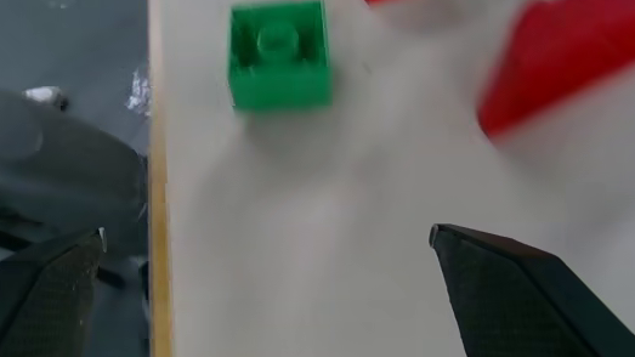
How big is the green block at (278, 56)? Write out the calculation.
Real size ≈ 3.6 cm
Edge pixels: (274, 2), (282, 108)
Size in pixels = √((282 − 274)² + (108 − 2)²) = 106 px
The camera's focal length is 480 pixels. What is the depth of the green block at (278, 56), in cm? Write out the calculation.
Distance = focal length × real size / size in pixels = 480 × 3.6 / 106 = 16.3 cm
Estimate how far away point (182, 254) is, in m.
0.159
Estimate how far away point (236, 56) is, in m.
0.168
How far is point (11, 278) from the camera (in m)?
0.071
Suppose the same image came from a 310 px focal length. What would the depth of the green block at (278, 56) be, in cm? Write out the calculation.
Distance = focal length × real size / size in pixels = 310 × 3.6 / 106 = 10.5 cm
